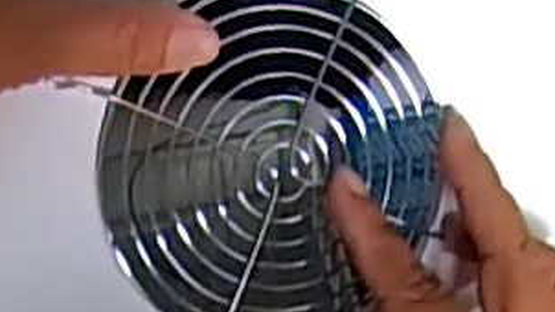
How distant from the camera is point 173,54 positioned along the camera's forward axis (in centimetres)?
32.4

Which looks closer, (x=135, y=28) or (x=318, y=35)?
(x=135, y=28)

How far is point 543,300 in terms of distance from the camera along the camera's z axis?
13.52 inches

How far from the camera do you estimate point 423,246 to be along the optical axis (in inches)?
14.64

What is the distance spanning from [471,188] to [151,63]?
4.24 inches

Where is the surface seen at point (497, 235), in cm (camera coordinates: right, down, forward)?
(6.7, 2.4, 34.7)

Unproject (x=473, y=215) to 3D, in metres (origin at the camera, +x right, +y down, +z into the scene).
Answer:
(0.060, 0.018, 0.352)

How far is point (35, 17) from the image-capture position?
29.4 centimetres

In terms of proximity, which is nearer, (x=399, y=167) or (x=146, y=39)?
(x=146, y=39)

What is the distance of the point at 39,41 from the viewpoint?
294 millimetres

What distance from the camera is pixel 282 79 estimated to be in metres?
0.350

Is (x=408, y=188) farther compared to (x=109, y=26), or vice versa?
(x=408, y=188)

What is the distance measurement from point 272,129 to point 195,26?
0.043 metres

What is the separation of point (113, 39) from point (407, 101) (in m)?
0.101

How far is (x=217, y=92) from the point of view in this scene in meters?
0.345

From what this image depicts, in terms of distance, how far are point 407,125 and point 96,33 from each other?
107 mm

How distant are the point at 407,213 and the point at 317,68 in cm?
5.7

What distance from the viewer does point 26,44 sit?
0.292 m

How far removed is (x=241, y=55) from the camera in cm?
34.6

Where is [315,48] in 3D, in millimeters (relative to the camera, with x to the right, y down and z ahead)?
(12, -33, 351)

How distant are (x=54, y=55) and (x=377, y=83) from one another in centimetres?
10.8
